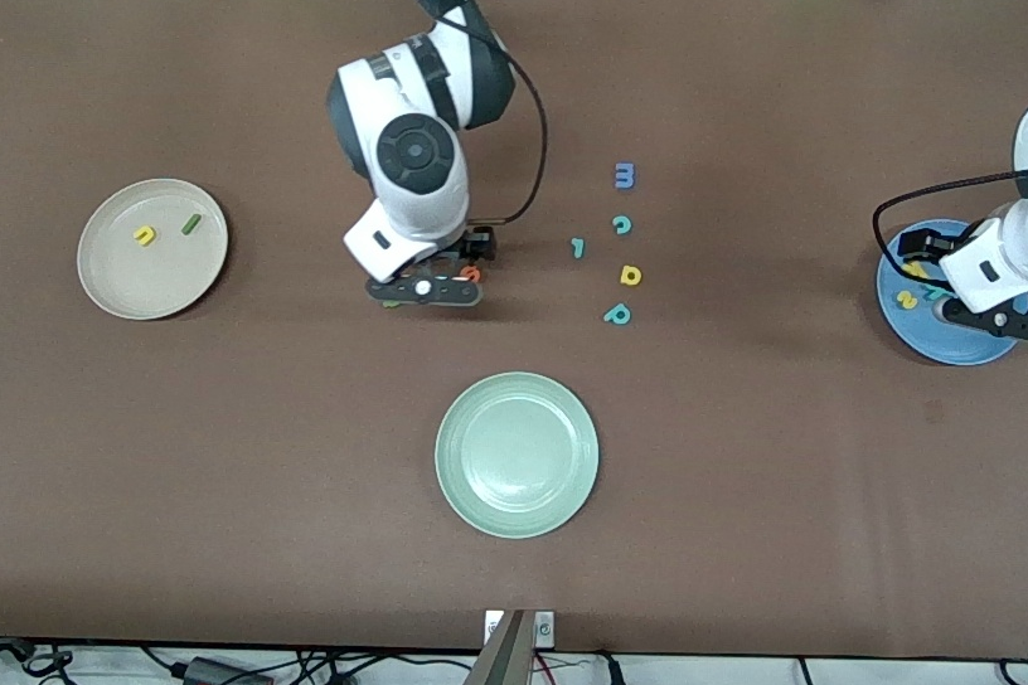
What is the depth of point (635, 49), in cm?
122.3
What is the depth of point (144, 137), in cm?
117.6
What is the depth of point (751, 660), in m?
0.960
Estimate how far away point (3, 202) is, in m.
1.140
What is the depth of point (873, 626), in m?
0.958
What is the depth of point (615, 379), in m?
1.062
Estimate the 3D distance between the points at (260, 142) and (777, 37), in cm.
77.6
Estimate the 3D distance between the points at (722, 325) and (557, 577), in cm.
38.0
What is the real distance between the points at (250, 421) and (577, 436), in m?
0.416
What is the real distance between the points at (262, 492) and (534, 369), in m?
0.370
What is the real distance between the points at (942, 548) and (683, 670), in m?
0.347
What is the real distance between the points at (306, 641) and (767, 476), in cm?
58.8
